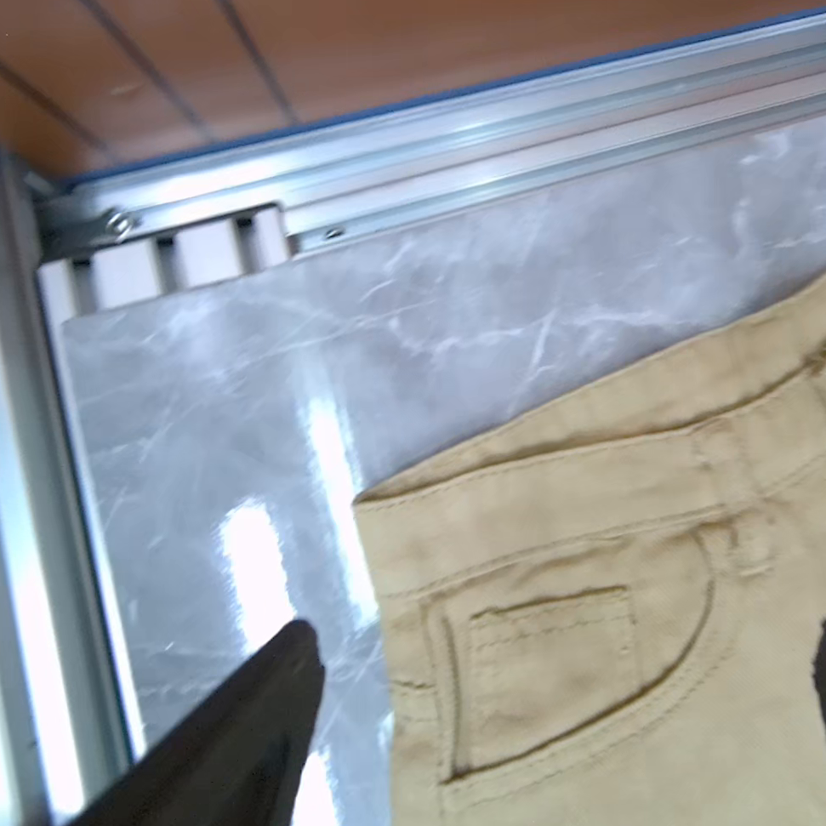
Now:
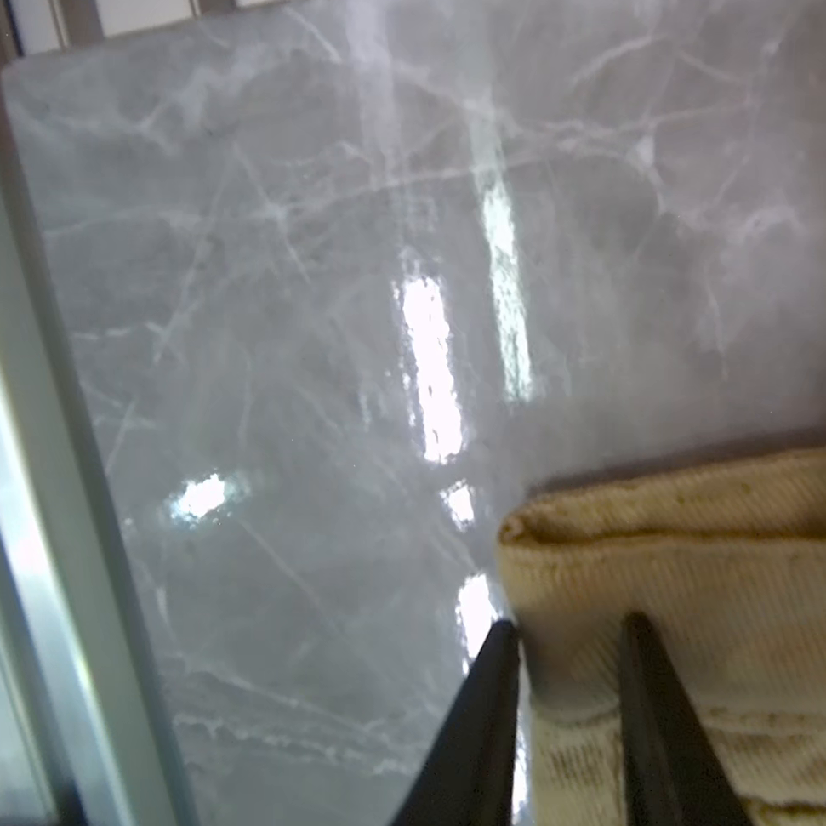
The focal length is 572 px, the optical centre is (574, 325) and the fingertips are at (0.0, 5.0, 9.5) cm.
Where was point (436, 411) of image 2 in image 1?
[306, 453]
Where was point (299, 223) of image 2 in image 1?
[230, 376]
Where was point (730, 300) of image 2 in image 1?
[438, 377]
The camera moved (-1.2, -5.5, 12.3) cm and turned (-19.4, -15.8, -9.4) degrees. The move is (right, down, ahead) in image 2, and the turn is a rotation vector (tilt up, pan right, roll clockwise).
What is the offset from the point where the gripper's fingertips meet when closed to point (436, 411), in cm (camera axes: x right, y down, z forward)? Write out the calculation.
Same point in image 1: (306, 453)
Lens distortion: small
Without the rotation = (306, 453) rotated by (19.4, 15.8, 9.4) degrees = (482, 225)
Parallax in y = 225 - 411 = -186 px
Pixels from centre = 225 - 325 = -100 px
Depth = (focal length * move down - pixels from centre * move ahead) / parallax = (572 * (-5.5) - (-100) * 12.3) / (-186) = (-3146 - (-1230)) / (-186) = -1916 / (-186) = 10.3 cm
Right of the camera = (x - centre x) * depth / focal length = (436 - 574) * 10.3 / 572 = -2.5 cm
Down from the camera = (y - centre y) * depth / focal length = (411 - 325) * 10.3 / 572 = 1.5 cm
From the fingertips = (right, down, depth) - fingertips = (-2.5, 1.5, 10.3) - (0.0, 5.0, 9.5) = (-2.5, -3.5, 0.8) cm
Between the fingers? no
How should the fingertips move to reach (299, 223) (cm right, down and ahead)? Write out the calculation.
Same point in image 1: (230, 376)
Lens distortion: small
Without the rotation = (230, 376) rotated by (19.4, 15.8, 9.4) degrees = (422, 143)
Parallax in x = 422 - 299 = 123 px
Pixels from centre = 422 - 574 = -152 px
Depth = (focal length * move right - pixels from centre * move ahead) / parallax = (572 * (-1.2) - (-152) * 12.3) / 123 = (-686.4 - (-1869.6)) / 123 = 1183.2 / 123 = 9.6 cm
Right of the camera = (x - centre x) * depth / focal length = (299 - 574) * 9.6 / 572 = -4.6 cm
Down from the camera = (y - centre y) * depth / focal length = (223 - 325) * 9.6 / 572 = -1.7 cm
From the fingertips = (right, down, depth) - fingertips = (-4.6, -1.7, 9.6) - (0.0, 5.0, 9.5) = (-4.6, -6.7, 0.1) cm
Between the fingers? no
